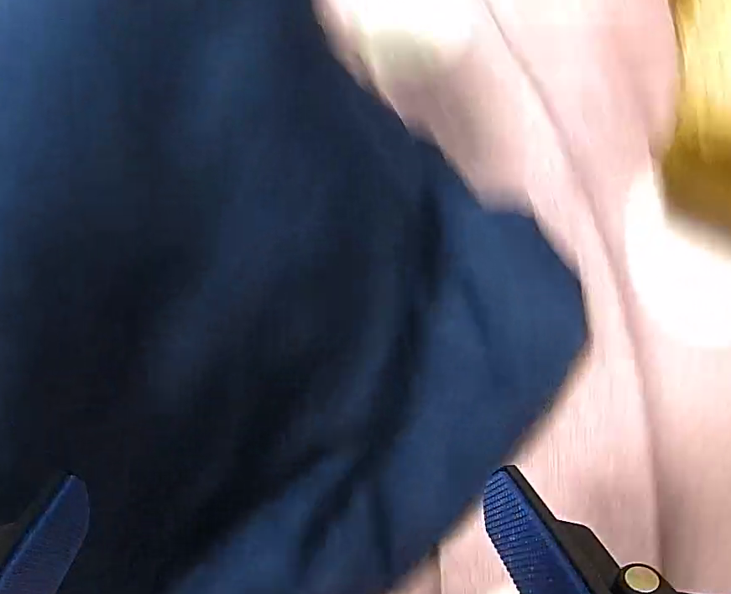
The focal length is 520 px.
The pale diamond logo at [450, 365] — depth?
This image doesn't seem to have a pale diamond logo in it.
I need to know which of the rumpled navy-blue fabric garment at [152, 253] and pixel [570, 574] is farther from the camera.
The rumpled navy-blue fabric garment at [152, 253].
